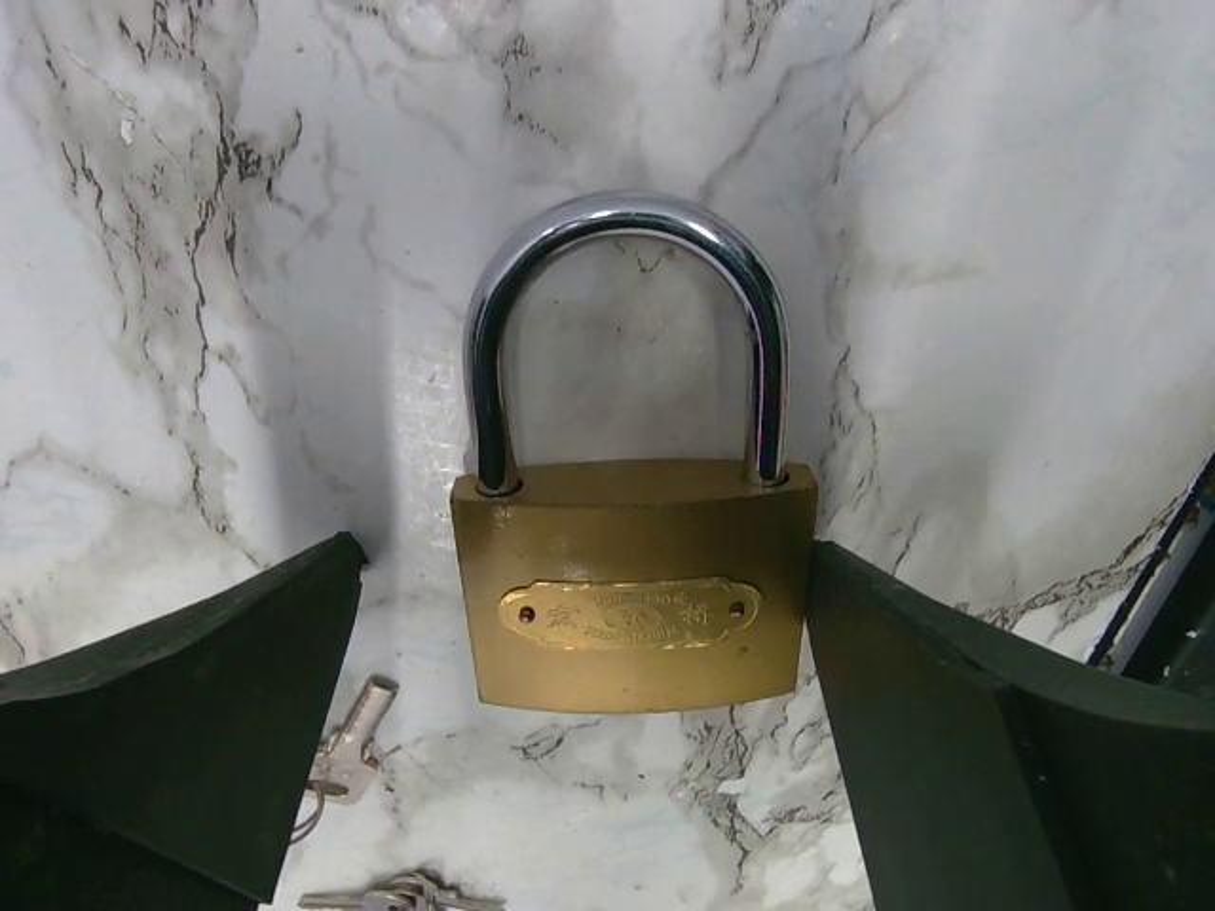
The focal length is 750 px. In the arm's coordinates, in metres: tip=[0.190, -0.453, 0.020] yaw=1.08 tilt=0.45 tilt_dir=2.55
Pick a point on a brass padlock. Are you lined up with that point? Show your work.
Brass padlock: pixel (635, 587)
Where the gripper would land: (580, 558)
Error right in the image ≈ 0.010 m
Error up in the image ≈ 0.001 m
Image right, in the arm's axes = (cos(yaw), sin(yaw)) = (cos(1.08), sin(1.08)) = (0.471, 0.882)
Image up, in the arm's axes = (-sin(yaw), cos(yaw)) = (-0.882, 0.471)
Move = error right × image right + error up × image up = 0.010 × (0.471, 0.882) + 0.001 × (-0.882, 0.471) = (0.004, 0.009) m
New position = tip + move = (0.190, -0.453) + (0.004, 0.009) = (0.194, -0.444) m
Distance to move = √(0.004² + 0.009²) = 0.010 m
Lined up (within 0.02 m)? 0.010 < 0.02, so yes
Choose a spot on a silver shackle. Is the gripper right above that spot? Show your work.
Silver shackle: pixel (659, 217)
Where the gripper would land: (580, 558)
Error right in the image ≈ 0.014 m
Error up in the image ≈ 0.065 m
Image right, in the arm's axes = (cos(yaw), sin(yaw)) = (cos(1.08), sin(1.08)) = (0.471, 0.882)
Image up, in the arm's axes = (-sin(yaw), cos(yaw)) = (-0.882, 0.471)
Move = error right × image right + error up × image up = 0.014 × (0.471, 0.882) + 0.065 × (-0.882, 0.471) = (-0.051, 0.043) m
New position = tip + move = (0.190, -0.453) + (-0.051, 0.043) = (0.139, -0.410) m
Distance to move = √((-0.051)² + 0.043²) = 0.067 m
Lined up (within 0.02 m)? 0.067 ≥ 0.02, so no
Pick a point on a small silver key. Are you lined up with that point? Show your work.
Small silver key: pixel (344, 767)
Where the gripper would land: (580, 558)
Error right in the image ≈ -0.059 m
Error up in the image ≈ -0.063 m
Image right, in the arm's axes = (cos(yaw), sin(yaw)) = (cos(1.08), sin(1.08)) = (0.471, 0.882)
Image up, in the arm's axes = (-sin(yaw), cos(yaw)) = (-0.882, 0.471)
Move = error right × image right + error up × image up = -0.059 × (0.471, 0.882) + (-0.063) × (-0.882, 0.471) = (0.028, -0.082) m
New position = tip + move = (0.190, -0.453) + (0.028, -0.082) = (0.218, -0.535) m
Distance to move = √(0.028² + (-0.082)²) = 0.087 m
Lined up (within 0.02 m)? 0.087 ≥ 0.02, so no
